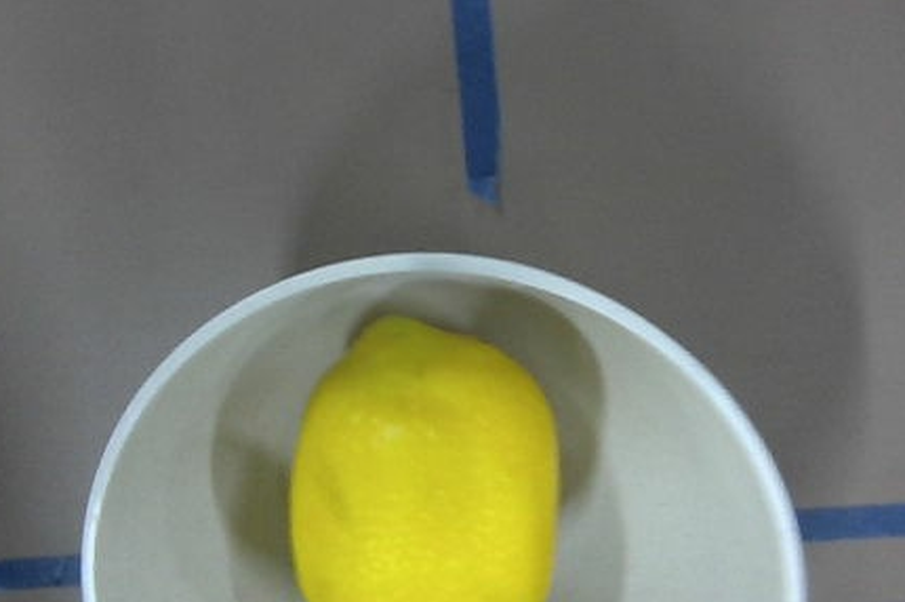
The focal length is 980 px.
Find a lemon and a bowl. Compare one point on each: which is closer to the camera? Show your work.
Lemon: pixel (426, 504), depth: about 20.8 cm
Bowl: pixel (691, 579), depth: about 23.7 cm
Comparison: 20.8 < 23.7
Closer: lemon
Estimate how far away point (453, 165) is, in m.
0.253
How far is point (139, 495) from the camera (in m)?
0.215
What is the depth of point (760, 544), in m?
0.204
